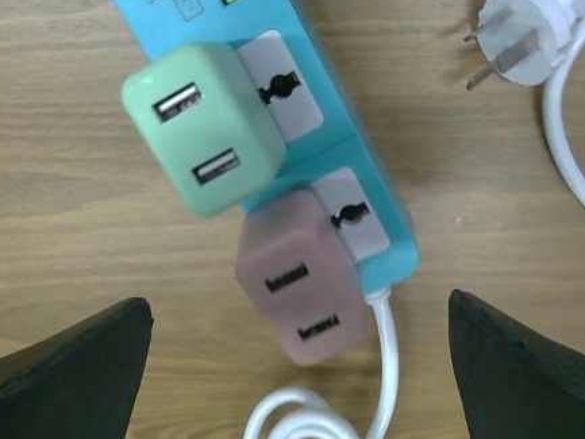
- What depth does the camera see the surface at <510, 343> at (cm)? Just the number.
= 10.3
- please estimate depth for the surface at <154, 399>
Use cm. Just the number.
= 26.7
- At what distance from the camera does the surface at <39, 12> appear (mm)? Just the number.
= 206
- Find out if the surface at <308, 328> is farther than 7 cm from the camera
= Yes.
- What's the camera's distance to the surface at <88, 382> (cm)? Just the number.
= 11.1
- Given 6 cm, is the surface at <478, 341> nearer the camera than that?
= No.
